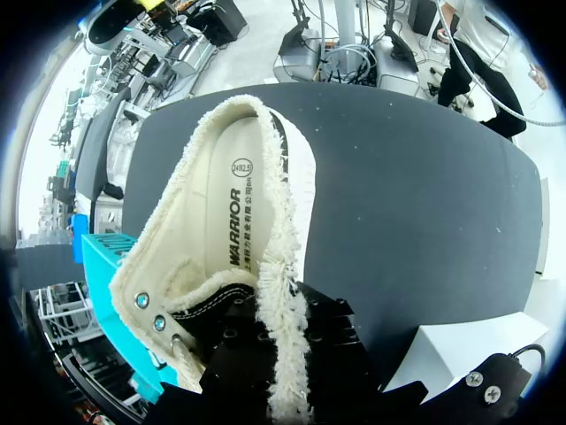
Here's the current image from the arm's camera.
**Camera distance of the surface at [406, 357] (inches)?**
7.9 inches

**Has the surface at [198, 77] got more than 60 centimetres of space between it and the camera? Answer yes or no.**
yes

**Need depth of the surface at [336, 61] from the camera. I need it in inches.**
27.5 inches

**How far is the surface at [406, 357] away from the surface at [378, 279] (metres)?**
0.167 metres

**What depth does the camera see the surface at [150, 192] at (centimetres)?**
36.7 centimetres

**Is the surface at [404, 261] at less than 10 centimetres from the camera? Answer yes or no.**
no

